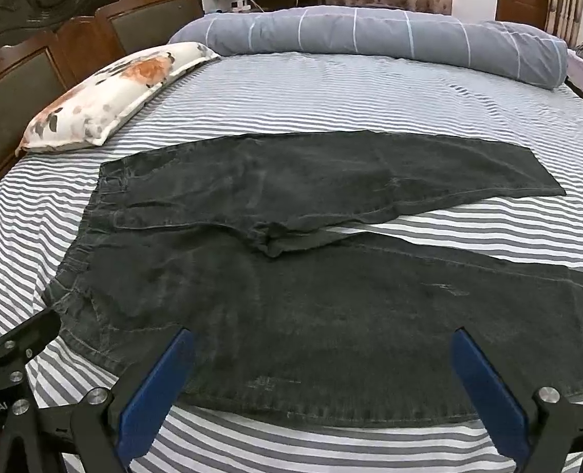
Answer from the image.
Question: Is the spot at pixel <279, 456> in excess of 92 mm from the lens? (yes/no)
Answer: yes

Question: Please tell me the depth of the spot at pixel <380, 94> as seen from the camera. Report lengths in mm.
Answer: 670 mm

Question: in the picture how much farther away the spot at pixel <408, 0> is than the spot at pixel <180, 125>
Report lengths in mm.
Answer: 1766 mm

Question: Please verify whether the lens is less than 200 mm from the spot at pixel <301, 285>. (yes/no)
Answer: no

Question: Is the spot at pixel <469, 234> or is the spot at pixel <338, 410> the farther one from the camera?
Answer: the spot at pixel <469, 234>

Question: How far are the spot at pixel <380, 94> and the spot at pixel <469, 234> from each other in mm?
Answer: 455 mm

